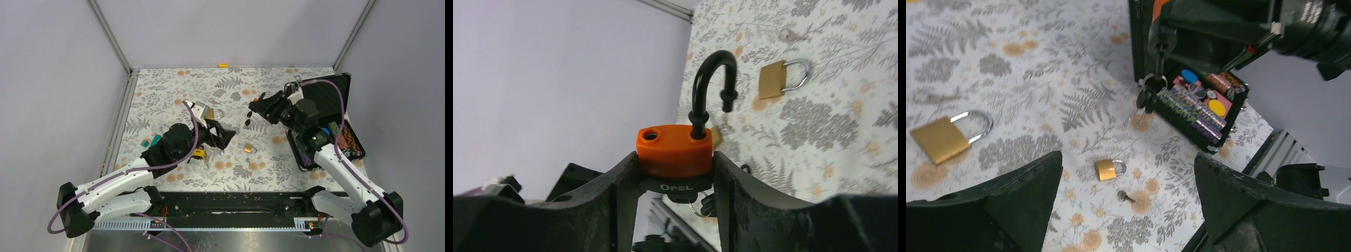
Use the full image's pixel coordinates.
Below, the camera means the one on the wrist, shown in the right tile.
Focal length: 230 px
The nearer to the camera, of the spot at pixel x=1305, y=43 and the loose key at x=1124, y=196, is the spot at pixel x=1305, y=43.
Between the spot at pixel x=1108, y=84 and the spot at pixel x=1262, y=129, the one that comes first in depth is the spot at pixel x=1108, y=84.
Straight-line distance, the spot at pixel x=1108, y=84 to the small brass padlock at x=1105, y=169: 21.3cm.
The larger brass padlock at x=939, y=139 is at a depth of 33.4cm.
The spot at pixel x=967, y=14 lies at roughly 48.9cm from the camera.
Measured point to point, the larger brass padlock at x=939, y=139 and the loose key at x=1124, y=196 are 30.2cm apart.
Along the camera's viewing axis, the small brass padlock at x=1105, y=169 is 40.5cm out.
